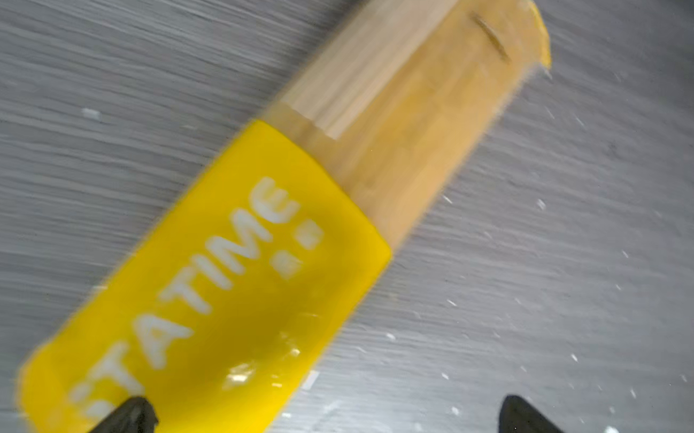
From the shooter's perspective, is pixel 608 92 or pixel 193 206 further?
pixel 608 92

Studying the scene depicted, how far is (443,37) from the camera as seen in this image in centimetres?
15.9

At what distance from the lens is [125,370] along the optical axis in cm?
10.8

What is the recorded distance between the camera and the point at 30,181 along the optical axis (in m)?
0.13

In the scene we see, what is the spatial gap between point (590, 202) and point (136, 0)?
0.26 m

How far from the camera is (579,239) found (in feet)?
0.72

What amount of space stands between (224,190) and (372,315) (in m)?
0.09

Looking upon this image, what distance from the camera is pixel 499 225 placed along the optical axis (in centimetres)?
19.9

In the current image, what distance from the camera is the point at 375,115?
14.5 cm

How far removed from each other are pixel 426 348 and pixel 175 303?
0.396 ft

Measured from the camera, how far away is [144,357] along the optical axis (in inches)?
4.34

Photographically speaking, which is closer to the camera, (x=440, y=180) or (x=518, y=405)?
(x=518, y=405)

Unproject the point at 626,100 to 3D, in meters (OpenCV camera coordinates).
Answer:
(0.173, -0.068, 0.237)

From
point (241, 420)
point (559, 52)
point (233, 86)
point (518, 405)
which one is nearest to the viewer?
point (518, 405)

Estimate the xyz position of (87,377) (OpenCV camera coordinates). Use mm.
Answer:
(-81, 47, 107)

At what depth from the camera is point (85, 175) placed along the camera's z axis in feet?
0.43

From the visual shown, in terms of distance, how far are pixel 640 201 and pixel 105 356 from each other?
0.29 metres

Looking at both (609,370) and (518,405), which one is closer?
(518,405)

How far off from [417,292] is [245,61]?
0.427 ft

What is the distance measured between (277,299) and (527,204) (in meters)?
0.15

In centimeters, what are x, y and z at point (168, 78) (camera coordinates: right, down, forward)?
(-7.5, -5.4, 14.4)

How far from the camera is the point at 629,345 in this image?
22.8cm

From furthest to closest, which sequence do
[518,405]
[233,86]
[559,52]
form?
1. [559,52]
2. [233,86]
3. [518,405]
